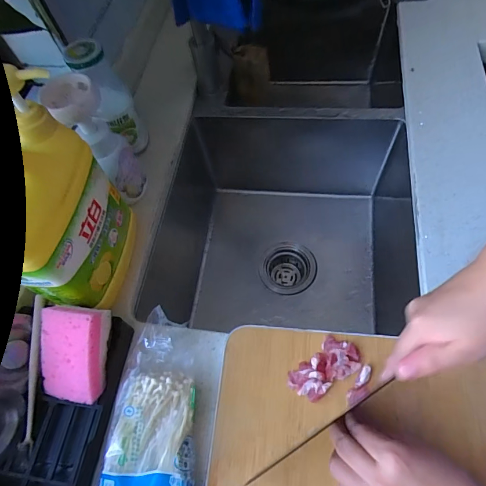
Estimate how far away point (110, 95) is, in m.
0.470
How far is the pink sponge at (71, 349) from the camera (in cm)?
37.5
